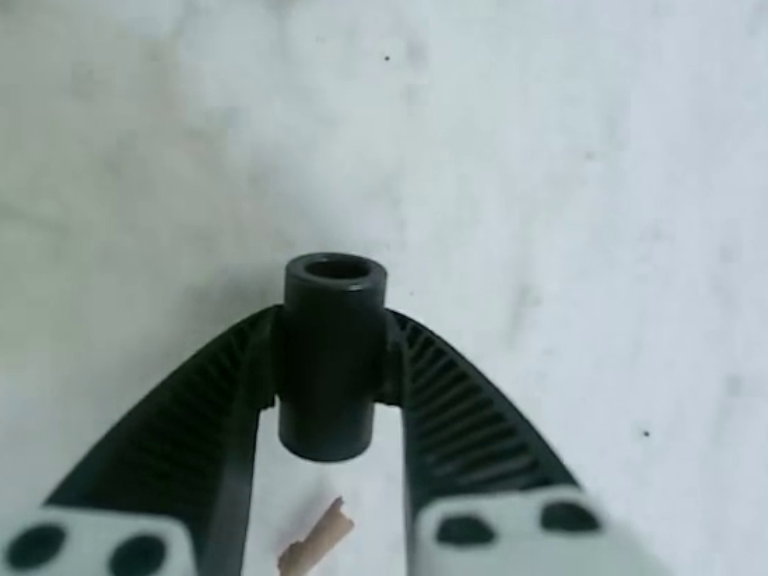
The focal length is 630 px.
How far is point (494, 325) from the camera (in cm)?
14.8
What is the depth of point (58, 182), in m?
0.132
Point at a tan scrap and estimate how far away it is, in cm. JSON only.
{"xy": [318, 541], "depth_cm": 13.9}
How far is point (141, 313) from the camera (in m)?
0.136
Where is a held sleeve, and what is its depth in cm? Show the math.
Location: (332, 366)
Edges: (319, 462), (345, 255)
Size in the image = √((345 − 319)² + (462 − 255)²) = 209 px
True size ≈ 4.0 cm
Depth = focal length × true size ÷ size in the image = 630 × 4.0 ÷ 209 = 12.1 cm
